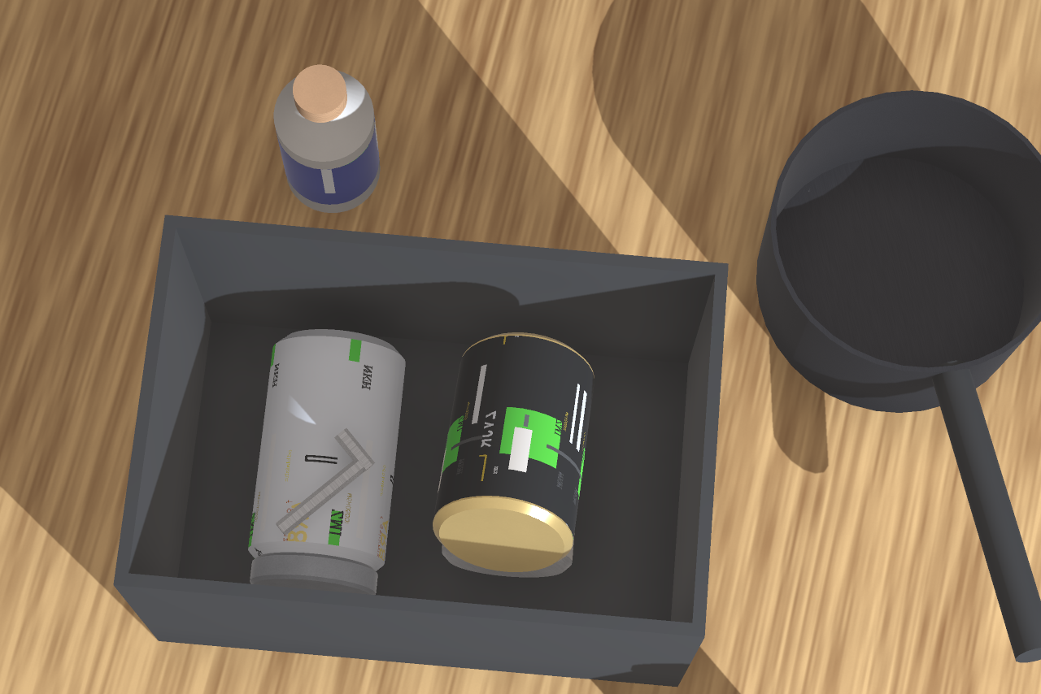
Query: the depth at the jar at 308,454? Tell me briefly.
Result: Close to 1.3 m.
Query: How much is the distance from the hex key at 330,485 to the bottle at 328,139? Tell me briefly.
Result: Roughly 0.2 m in a straight line.
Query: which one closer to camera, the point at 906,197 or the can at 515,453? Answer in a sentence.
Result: That's the can at 515,453.
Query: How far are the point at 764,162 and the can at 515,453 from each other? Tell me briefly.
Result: ~0.3 m
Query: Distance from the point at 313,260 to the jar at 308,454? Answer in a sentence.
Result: The distance is about 0.1 m.
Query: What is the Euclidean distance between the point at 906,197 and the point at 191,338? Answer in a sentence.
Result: I'd say 0.4 m.
